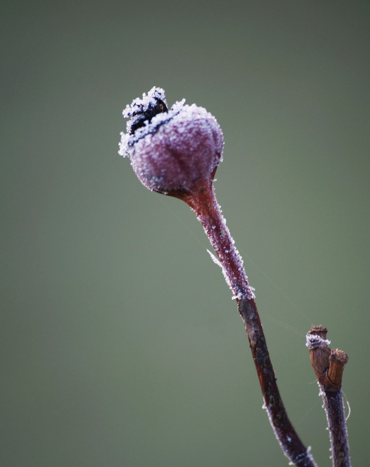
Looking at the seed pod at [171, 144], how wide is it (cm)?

1.0 cm

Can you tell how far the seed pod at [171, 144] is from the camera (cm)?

6.3 cm

